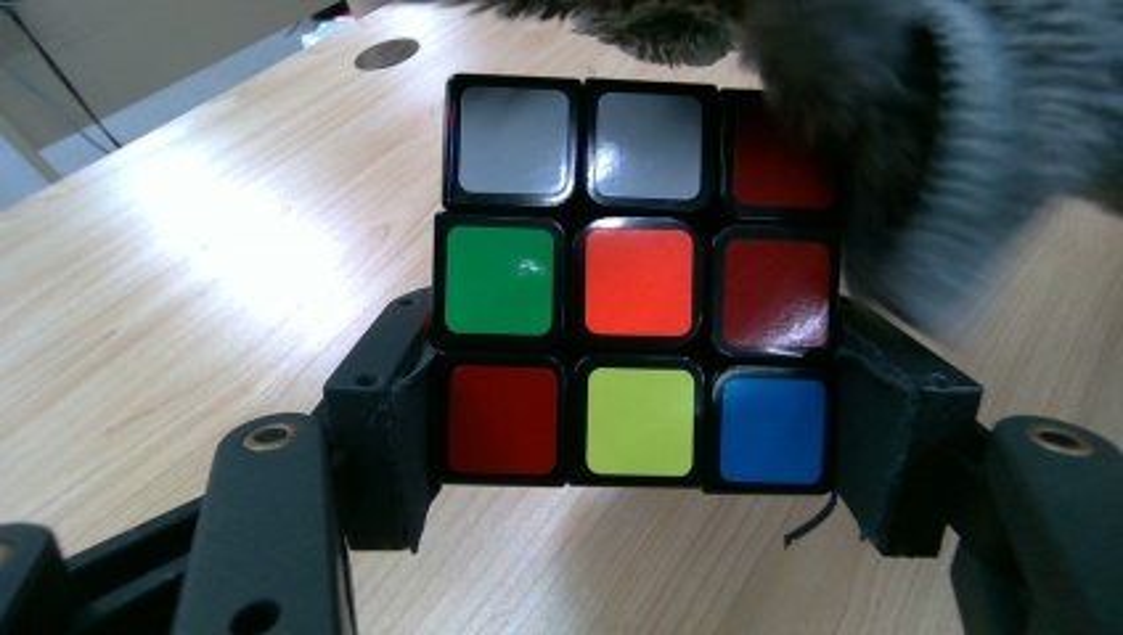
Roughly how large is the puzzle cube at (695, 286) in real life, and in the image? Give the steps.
Physical span ≈ 5.8 cm
Opposite edges: (436, 277), (836, 291)
Span in pixels = √((836 - 436)² + (291 - 277)²) = 400 px
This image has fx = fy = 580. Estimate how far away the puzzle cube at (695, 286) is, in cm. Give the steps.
Distance = focal length · physical span / span in pixels = 580 · 5.8 / 400 = 8.4 cm
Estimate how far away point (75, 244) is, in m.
0.315
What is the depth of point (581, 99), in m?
0.083
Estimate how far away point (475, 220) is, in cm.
8.3
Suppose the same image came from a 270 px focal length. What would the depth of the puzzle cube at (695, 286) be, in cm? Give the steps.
Distance = focal length · physical span / span in pixels = 270 · 5.8 / 400 = 3.9 cm
